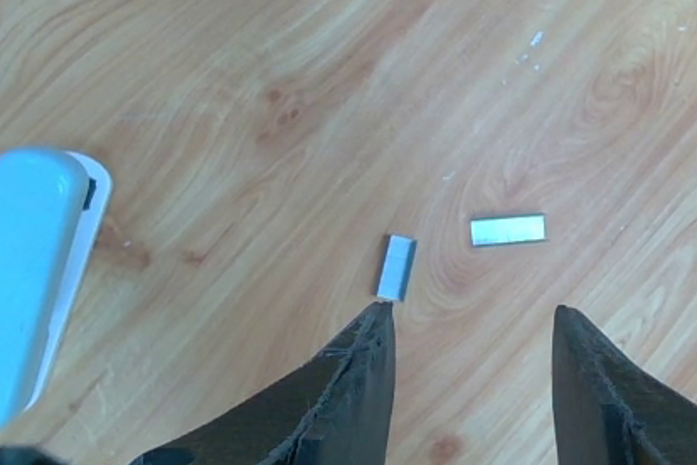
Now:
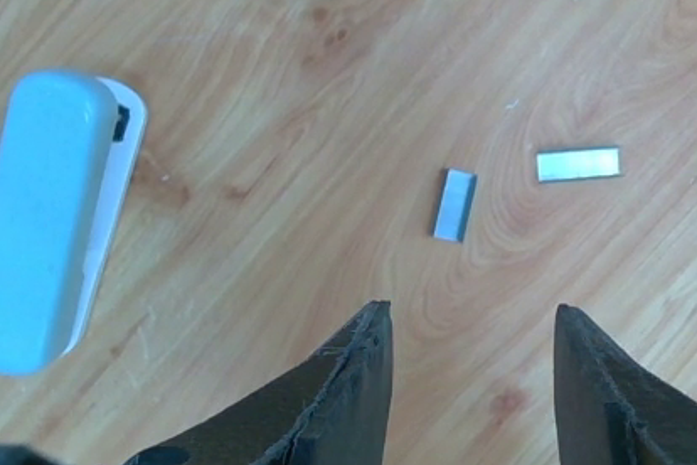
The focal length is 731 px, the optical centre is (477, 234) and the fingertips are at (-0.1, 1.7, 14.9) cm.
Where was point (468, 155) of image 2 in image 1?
[409, 222]
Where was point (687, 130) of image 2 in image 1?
[605, 199]
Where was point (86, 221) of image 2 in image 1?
[55, 283]
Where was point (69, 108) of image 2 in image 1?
[45, 181]
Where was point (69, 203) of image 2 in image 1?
[42, 268]
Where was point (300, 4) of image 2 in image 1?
[256, 86]
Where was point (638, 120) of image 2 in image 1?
[561, 190]
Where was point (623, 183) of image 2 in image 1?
[548, 247]
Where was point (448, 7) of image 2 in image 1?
[391, 90]
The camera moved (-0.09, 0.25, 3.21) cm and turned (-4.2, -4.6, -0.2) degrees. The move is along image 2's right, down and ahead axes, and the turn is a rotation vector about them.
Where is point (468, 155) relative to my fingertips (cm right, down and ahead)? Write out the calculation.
Same point in image 1: (409, 222)
Lens distortion: small
Corrected for the turn = (409, 222) rotated by (4.2, 4.6, 0.2) degrees = (468, 168)
Parallax in y = 168 - 155 = 13 px
Pixels from centre = 168 - 234 = -66 px
Depth = (focal length * move down - pixels from centre * move ahead) / parallax = (731 * 0.25 - (-66) * 3.21) / 13 = (182.75 - (-211.86)) / 13 = 394.61 / 13 = 30.4 cm
Right of the camera = (x - centre x) * depth / focal length = (468 - 477) * 30.4 / 731 = -0.4 cm
Down from the camera = (y - centre y) * depth / focal length = (155 - 234) * 30.4 / 731 = -3.3 cm
From the fingertips = (right, down, depth) - fingertips = (-0.4, -3.3, 30.4) - (-0.1, 1.7, 14.9) = (-0.3, -5.0, 15.5) cm
If I closed now, would that point be between the fingertips? no
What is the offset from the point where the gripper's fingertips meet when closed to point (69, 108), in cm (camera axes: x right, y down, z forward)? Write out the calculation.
Same point in image 1: (45, 181)
Lens distortion: small
Corrected for the turn = (45, 181) rotated by (4.2, 4.6, 0.2) degrees = (118, 129)
Parallax in x = 118 - 69 = 49 px
Pixels from centre = 118 - 477 = -359 px
Depth = (focal length * move right - pixels from centre * move ahead) / parallax = (731 * (-0.09) - (-359) * 3.21) / 49 = (-65.79 - (-1152.39)) / 49 = 1086.6 / 49 = 22.2 cm
Right of the camera = (x - centre x) * depth / focal length = (69 - 477) * 22.2 / 731 = -12.4 cm
Down from the camera = (y - centre y) * depth / focal length = (108 - 234) * 22.2 / 731 = -3.8 cm
From the fingertips = (right, down, depth) - fingertips = (-12.4, -3.8, 22.2) - (-0.1, 1.7, 14.9) = (-12.3, -5.5, 7.3) cm
If I closed now, would that point be between the fingertips? no
